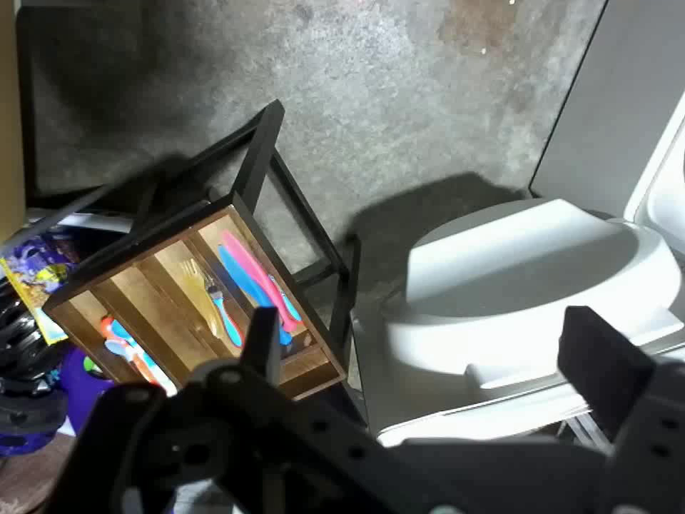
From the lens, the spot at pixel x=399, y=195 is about 55.8 inches away.
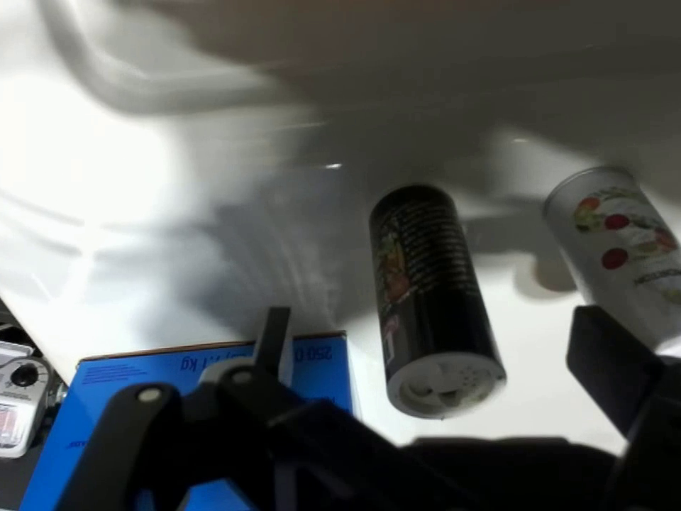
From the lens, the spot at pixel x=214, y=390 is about 4.4 inches away.
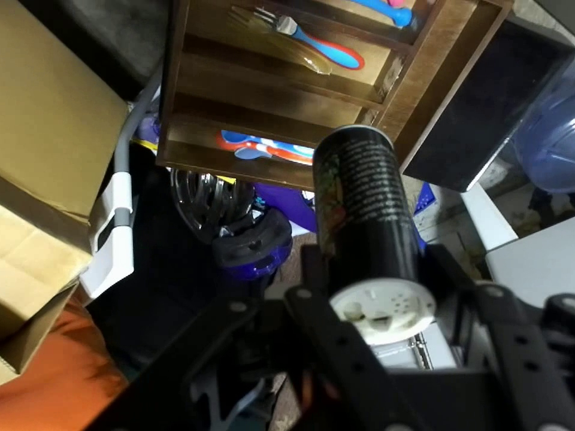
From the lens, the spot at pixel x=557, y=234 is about 34.9 inches away.
